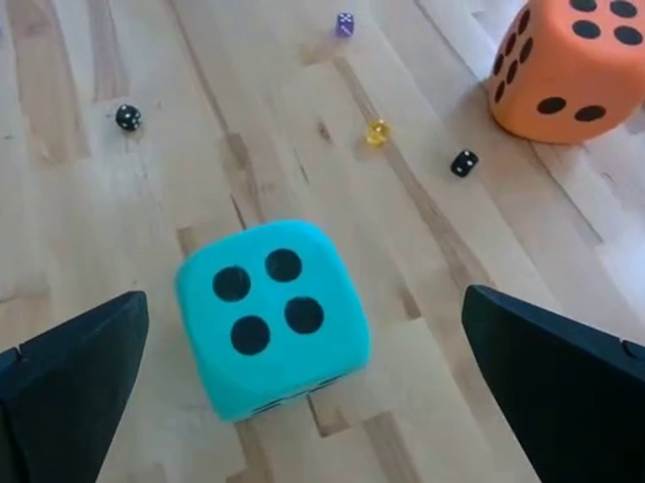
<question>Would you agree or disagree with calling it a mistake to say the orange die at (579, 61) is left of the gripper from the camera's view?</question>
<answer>agree</answer>
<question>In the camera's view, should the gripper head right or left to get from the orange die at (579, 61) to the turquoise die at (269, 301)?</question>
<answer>left</answer>
